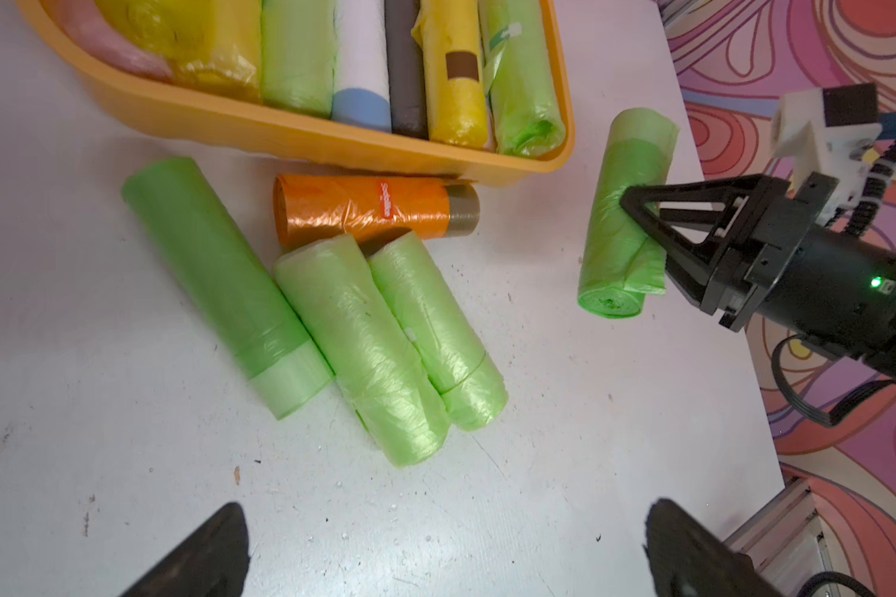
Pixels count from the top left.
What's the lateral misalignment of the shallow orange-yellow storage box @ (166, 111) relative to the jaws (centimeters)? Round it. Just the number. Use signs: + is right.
-14
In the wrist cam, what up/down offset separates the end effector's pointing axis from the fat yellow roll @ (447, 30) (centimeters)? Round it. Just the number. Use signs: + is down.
-12
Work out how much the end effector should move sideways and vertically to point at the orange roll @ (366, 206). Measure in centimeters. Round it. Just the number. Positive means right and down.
[-5, -2]
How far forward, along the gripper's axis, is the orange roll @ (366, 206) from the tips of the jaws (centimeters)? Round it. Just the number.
20
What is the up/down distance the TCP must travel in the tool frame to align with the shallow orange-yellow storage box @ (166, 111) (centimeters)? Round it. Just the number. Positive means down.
-8
